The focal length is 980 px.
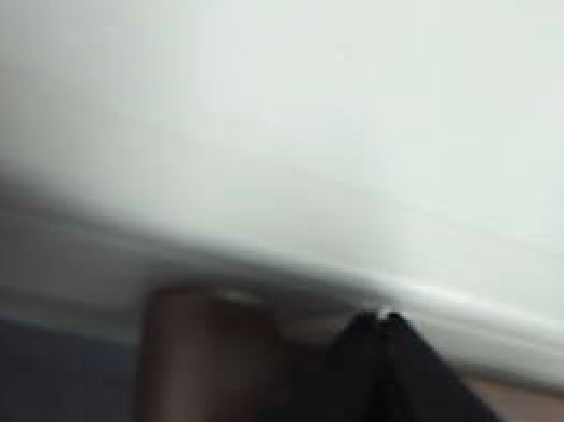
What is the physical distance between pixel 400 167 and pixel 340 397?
44 mm

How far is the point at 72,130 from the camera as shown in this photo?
0.115 m

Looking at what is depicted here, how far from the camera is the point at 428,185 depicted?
142mm

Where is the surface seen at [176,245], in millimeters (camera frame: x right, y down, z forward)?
(-13, 4, 120)

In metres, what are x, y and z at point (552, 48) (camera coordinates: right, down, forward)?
(0.049, -0.029, 0.172)

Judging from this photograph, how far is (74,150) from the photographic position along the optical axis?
0.374ft

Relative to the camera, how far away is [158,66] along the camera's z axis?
0.406ft

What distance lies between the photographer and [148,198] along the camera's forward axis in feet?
0.382

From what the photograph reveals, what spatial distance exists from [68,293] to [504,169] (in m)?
0.068

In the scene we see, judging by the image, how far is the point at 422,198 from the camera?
14.0 cm

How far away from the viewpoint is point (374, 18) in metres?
0.149

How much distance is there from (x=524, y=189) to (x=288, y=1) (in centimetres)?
4.8

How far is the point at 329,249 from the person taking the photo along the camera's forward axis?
0.419 ft

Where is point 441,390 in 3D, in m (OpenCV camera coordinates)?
(0.017, 0.019, 0.105)

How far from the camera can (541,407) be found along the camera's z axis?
0.155 meters

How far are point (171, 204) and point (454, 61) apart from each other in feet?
0.197

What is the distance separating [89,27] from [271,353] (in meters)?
0.048
